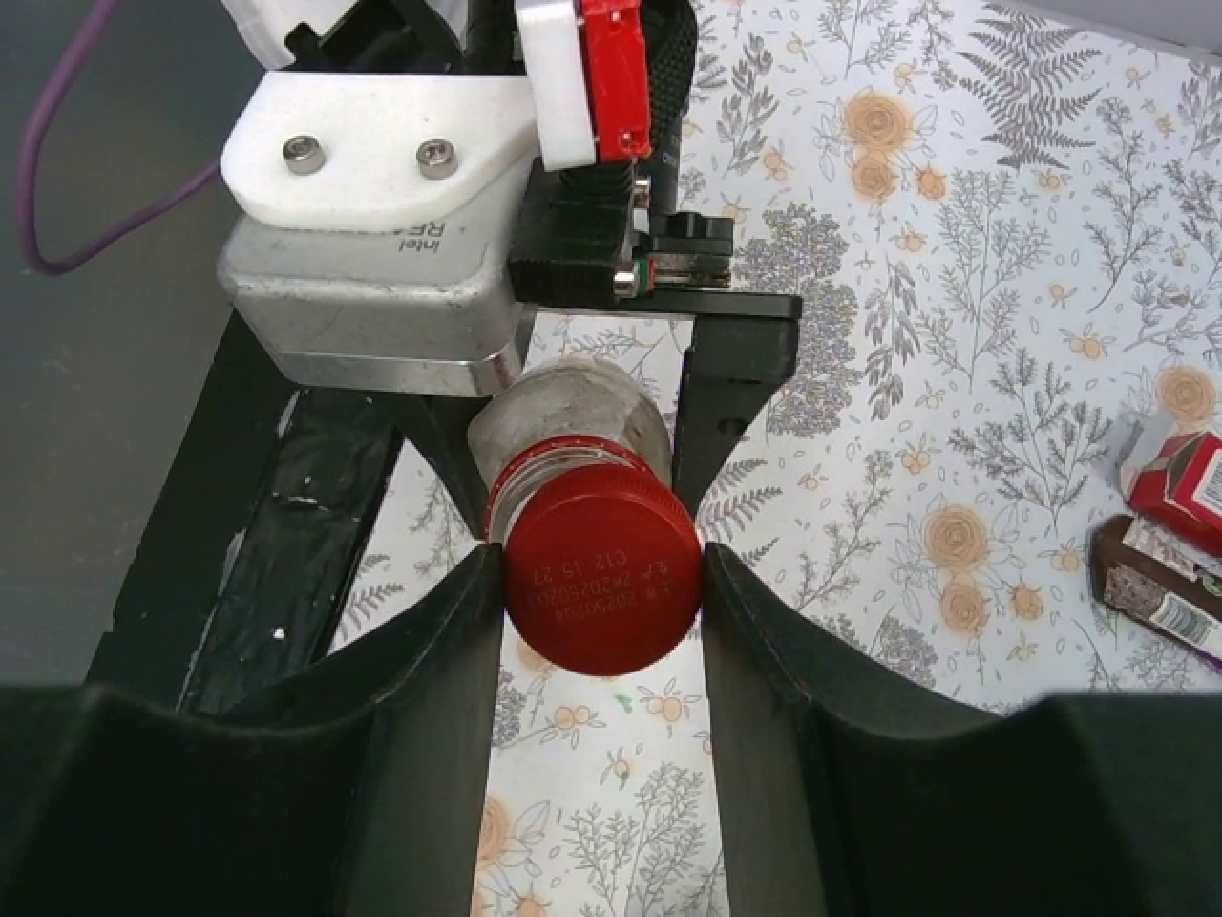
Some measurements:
Question: Within the frame, could more equal-width items be lined up side by side to the right of the red box near (1173, 488) than to its left?
[a] no
[b] yes
Answer: a

Question: If you had to point to where the red box near (1173, 488) is, would you point left or right of centre?
[a] left
[b] right
Answer: b

